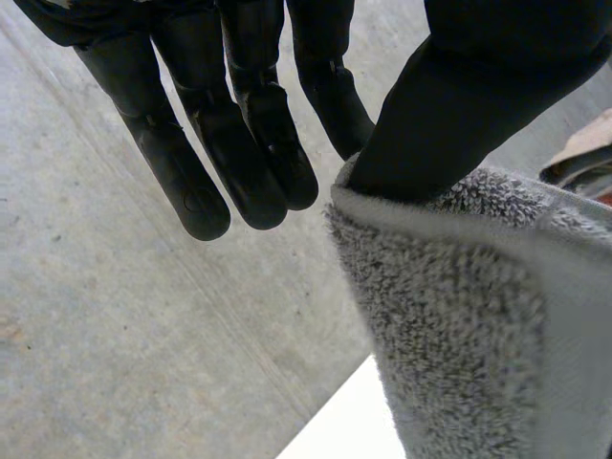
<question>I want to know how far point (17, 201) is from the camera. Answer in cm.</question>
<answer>Estimated at 55.8 cm.</answer>
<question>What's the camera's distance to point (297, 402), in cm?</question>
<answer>I'd say 64.9 cm.</answer>
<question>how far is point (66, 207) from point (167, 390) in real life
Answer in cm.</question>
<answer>Estimated: 32.5 cm.</answer>
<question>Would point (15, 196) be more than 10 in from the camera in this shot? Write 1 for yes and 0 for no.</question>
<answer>1</answer>
